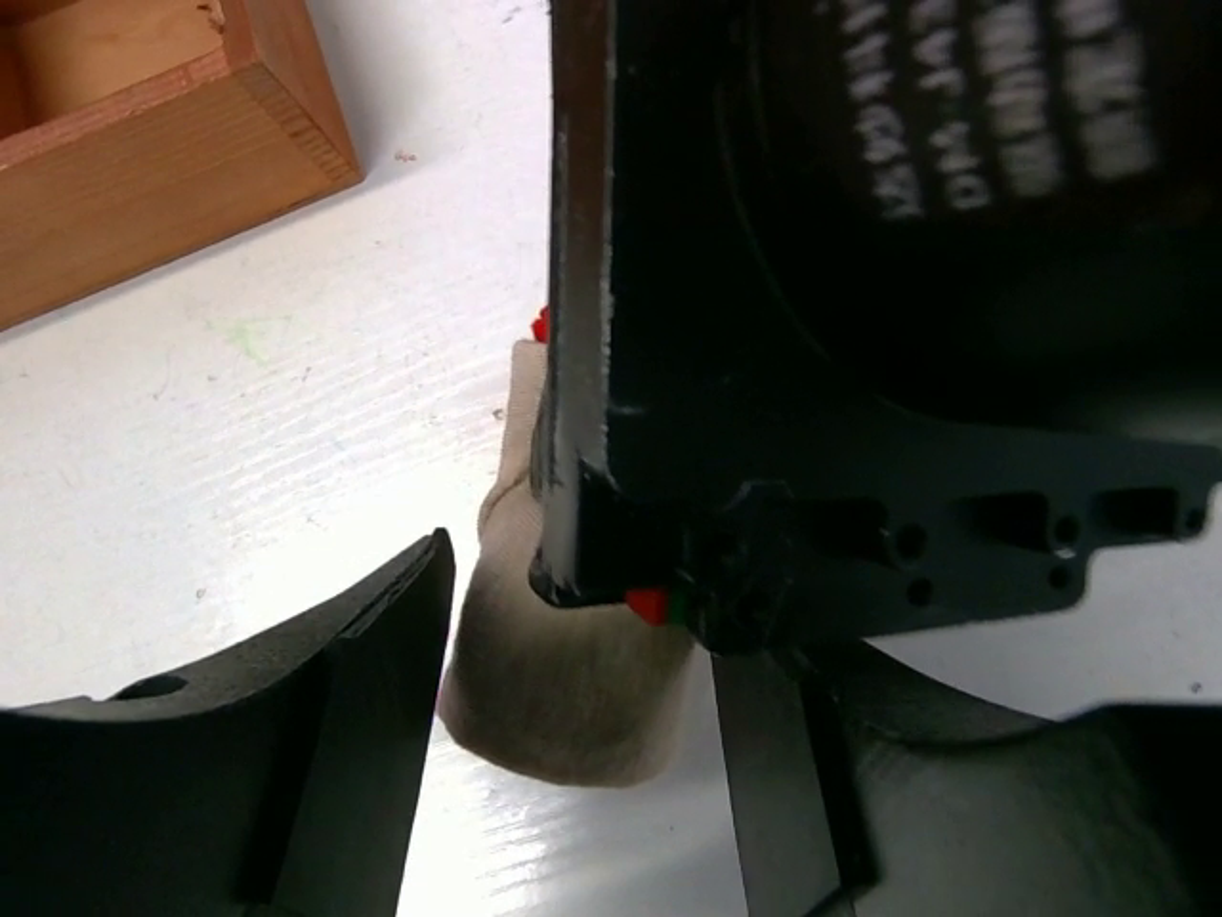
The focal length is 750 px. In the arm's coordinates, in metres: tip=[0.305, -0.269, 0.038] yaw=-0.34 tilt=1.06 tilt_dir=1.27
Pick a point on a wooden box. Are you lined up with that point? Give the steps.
Wooden box: pixel (167, 125)
Where the gripper would land, going straight down: (593, 559)
Gap right in the image ≈ -0.089 m
Gap up in the image ≈ 0.089 m
Image right, in the arm's axes = (cos(yaw), sin(yaw)) = (cos(-0.34), sin(-0.34)) = (0.943, -0.333)
Image up, in the arm's axes = (-sin(yaw), cos(yaw)) = (0.333, 0.943)
Move = gap right * image right + gap up * image up = -0.089 * (0.943, -0.333) + 0.089 * (0.333, 0.943) = (-0.054, 0.114) m
Goal = tip + move = (0.305, -0.269) + (-0.054, 0.114) = (0.251, -0.155) m
Distance to move = sqrt((-0.054)^2 + 0.114^2) = 0.126 m
Lined up (within 0.02 m)? 0.126 >= 0.02, so no
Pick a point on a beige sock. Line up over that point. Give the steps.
Beige sock: pixel (566, 696)
Where the gripper would land, going straight down: (593, 559)
Gap right in the image ≈ 0.000 m
Gap up in the image ≈ -0.026 m
Image right, in the arm's axes = (cos(yaw), sin(yaw)) = (cos(-0.34), sin(-0.34)) = (0.943, -0.333)
Image up, in the arm's axes = (-sin(yaw), cos(yaw)) = (0.333, 0.943)
Move = gap right * image right + gap up * image up = 0.000 * (0.943, -0.333) + (-0.026) * (0.333, 0.943) = (-0.009, -0.025) m
Goal = tip + move = (0.305, -0.269) + (-0.009, -0.025) = (0.296, -0.294) m
Distance to move = sqrt((-0.009)^2 + (-0.025)^2) = 0.027 m
Lined up to begin with (within 0.02 m)? 0.027 >= 0.02, so no
